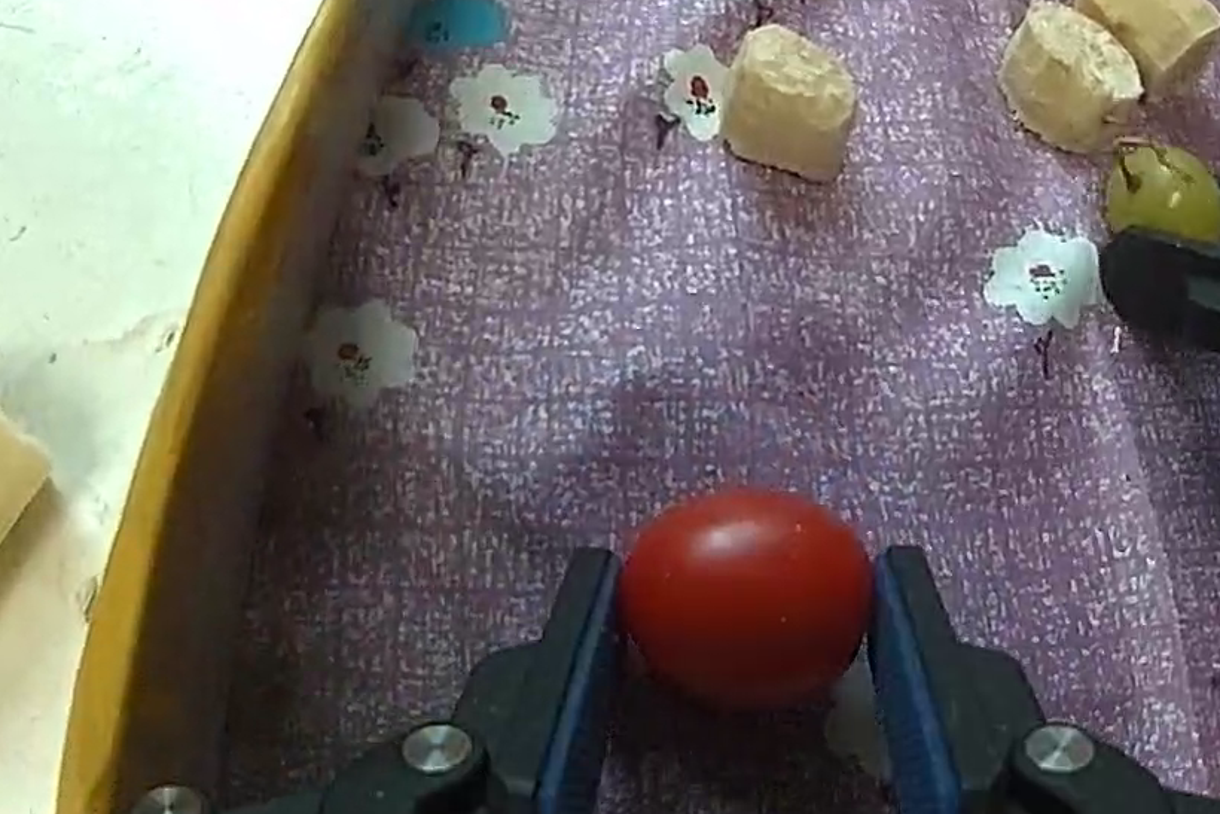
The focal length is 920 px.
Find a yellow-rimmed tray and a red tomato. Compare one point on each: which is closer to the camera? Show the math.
Yellow-rimmed tray: at (40, 76), depth ≈ 14.4 cm
Red tomato: at (743, 593), depth ≈ 10.7 cm
Compare the depths: 10.7 < 14.4
Closer: red tomato
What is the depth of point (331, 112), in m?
0.114
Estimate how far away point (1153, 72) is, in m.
0.185
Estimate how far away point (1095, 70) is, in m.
0.176
